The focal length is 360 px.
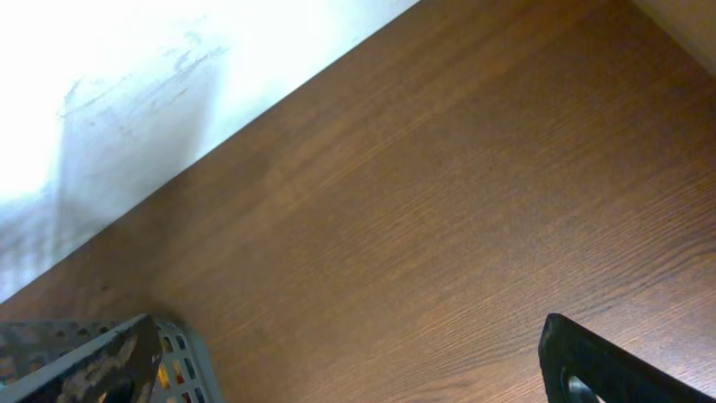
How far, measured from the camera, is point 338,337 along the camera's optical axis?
16.73 inches

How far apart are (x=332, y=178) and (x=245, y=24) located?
0.198 meters

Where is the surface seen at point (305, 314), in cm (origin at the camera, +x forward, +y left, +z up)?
(44.1, 5.9, -13.8)

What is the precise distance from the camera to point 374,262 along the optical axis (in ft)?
1.410

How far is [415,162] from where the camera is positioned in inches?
17.24

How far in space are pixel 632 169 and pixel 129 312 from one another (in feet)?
2.147

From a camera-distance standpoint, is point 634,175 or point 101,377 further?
point 634,175

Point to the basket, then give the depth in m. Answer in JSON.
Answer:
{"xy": [180, 364], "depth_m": 0.430}

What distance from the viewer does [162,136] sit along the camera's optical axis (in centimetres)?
45.3

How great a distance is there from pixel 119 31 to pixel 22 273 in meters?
0.461

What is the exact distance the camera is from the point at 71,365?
0.066m

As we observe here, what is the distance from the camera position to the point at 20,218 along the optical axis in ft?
1.478

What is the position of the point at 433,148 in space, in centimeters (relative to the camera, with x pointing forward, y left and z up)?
(43.5, -9.4, 6.2)

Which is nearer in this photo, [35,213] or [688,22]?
[688,22]

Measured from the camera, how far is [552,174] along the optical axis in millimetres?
393

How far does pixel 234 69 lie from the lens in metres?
0.419

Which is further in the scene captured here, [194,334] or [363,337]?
[194,334]

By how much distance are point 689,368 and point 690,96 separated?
0.267 m
